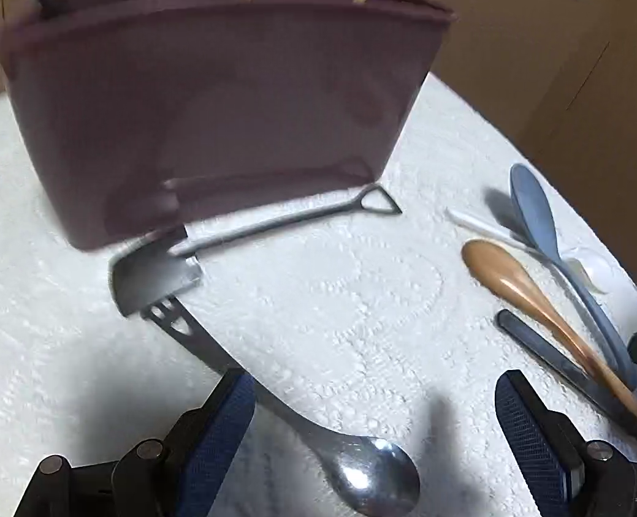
Of the pair the small shovel-shaped steel spoon @ (152, 276) and the purple utensil holder @ (218, 100), the one farther out is the small shovel-shaped steel spoon.
Of the pair pixel (62, 340) and pixel (160, 259), the one farther out is pixel (160, 259).
Of the pair pixel (181, 171) and pixel (547, 428), the one farther out is pixel (181, 171).
Of the pair pixel (260, 439) and pixel (458, 118), the one farther out is pixel (458, 118).
In camera coordinates, pixel (595, 23) has a depth of 0.45 meters.
The actual distance between the small shovel-shaped steel spoon @ (152, 276) and the purple utensil holder @ (218, 100) is close to 0.08 meters.
